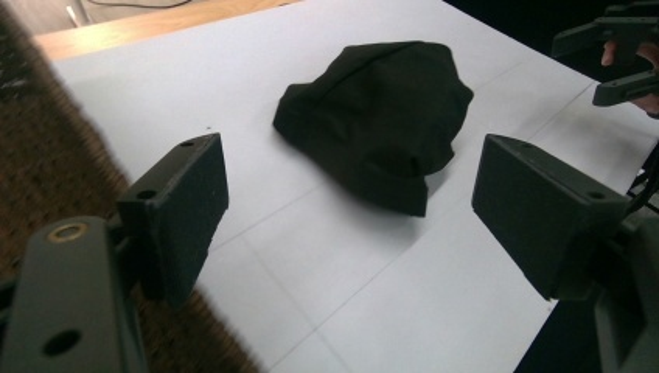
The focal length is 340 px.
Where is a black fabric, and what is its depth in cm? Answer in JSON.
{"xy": [372, 120], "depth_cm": 27.8}
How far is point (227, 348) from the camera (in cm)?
10.4
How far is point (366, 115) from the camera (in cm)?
28.5
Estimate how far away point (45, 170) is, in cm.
26.9
